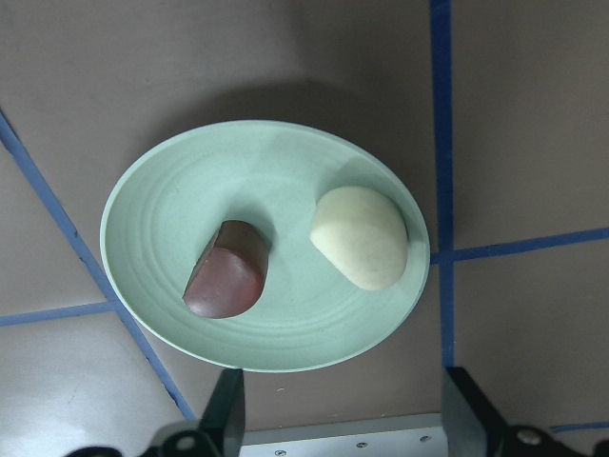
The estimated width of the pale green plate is 192 mm.
